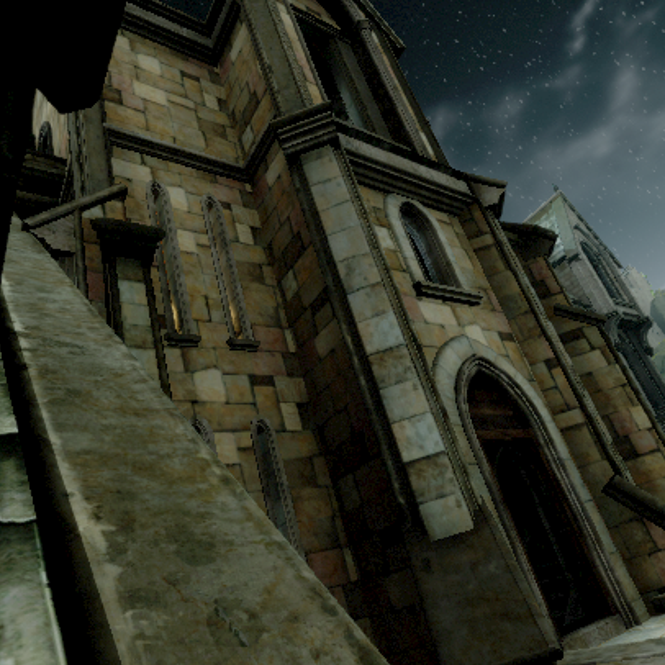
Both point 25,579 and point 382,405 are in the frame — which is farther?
point 382,405

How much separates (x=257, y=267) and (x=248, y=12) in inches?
201

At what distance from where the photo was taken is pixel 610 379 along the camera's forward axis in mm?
10263

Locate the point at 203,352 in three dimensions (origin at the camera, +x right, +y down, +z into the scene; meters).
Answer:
(-1.85, 0.31, 7.51)

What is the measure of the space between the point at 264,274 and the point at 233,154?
9.70 ft

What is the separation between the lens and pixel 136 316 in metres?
6.61

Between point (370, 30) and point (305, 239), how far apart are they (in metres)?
7.40

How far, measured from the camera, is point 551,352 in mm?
8756

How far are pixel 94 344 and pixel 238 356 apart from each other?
4939mm

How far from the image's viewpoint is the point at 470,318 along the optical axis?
8519 millimetres

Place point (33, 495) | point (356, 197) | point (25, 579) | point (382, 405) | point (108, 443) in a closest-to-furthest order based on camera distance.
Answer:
point (25, 579), point (33, 495), point (108, 443), point (382, 405), point (356, 197)

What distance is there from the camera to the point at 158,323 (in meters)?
6.71

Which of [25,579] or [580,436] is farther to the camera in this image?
[580,436]

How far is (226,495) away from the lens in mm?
1679

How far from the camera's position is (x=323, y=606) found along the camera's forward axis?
1.27 metres

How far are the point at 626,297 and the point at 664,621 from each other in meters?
29.2

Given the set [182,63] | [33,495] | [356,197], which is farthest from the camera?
[182,63]

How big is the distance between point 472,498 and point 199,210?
650 centimetres

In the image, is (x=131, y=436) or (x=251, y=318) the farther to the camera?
(x=251, y=318)

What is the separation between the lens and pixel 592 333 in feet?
35.3

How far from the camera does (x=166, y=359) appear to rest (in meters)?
7.11

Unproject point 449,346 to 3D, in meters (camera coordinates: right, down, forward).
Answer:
(1.70, 0.22, 7.64)

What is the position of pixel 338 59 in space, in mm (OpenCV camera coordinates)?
(118, -6247, 12613)
